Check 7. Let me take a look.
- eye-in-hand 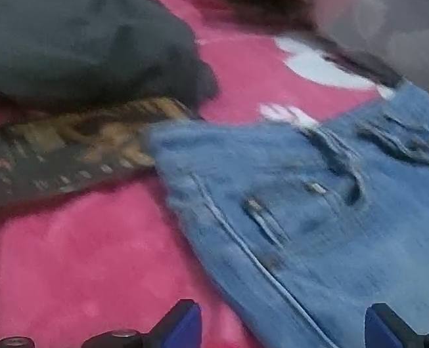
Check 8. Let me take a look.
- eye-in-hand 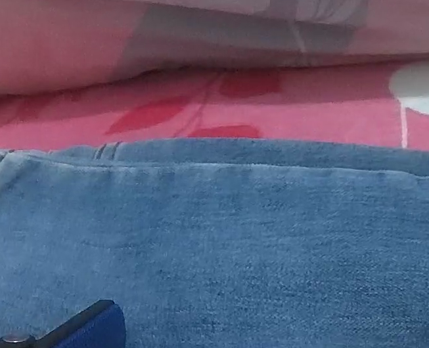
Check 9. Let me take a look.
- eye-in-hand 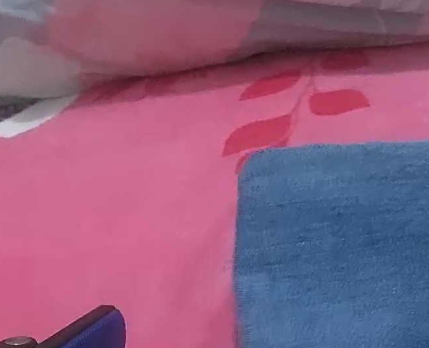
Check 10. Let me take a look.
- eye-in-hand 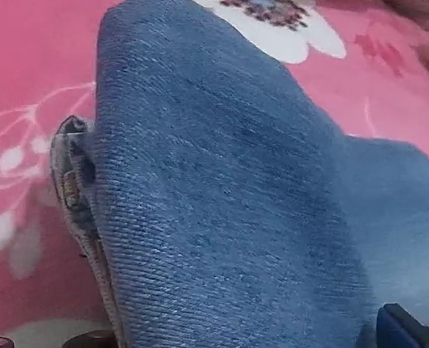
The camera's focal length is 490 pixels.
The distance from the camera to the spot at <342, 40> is 54.7 cm.
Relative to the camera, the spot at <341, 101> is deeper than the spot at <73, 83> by 16.0 cm.
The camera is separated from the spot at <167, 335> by 8.3 cm.
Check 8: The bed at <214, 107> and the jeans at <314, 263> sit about 18.5 cm from each other.
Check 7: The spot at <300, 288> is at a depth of 20.9 cm.
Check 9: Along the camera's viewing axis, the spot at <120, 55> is 45.7 cm out.
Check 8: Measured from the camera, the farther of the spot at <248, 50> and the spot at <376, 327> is the spot at <248, 50>.
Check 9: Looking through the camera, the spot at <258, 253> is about 18.1 cm away.
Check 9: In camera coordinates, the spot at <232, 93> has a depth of 42.6 cm.
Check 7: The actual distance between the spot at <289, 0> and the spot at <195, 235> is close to 44.6 cm.
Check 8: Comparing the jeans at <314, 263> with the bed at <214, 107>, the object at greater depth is the bed.
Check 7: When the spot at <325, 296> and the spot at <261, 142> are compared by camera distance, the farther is the spot at <261, 142>.
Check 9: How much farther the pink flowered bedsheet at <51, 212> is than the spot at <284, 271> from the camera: 15.0 cm.
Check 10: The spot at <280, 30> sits 46.2 cm from the camera.
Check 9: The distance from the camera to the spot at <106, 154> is 37.9 cm.
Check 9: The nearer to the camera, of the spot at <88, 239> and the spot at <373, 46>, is the spot at <88, 239>.
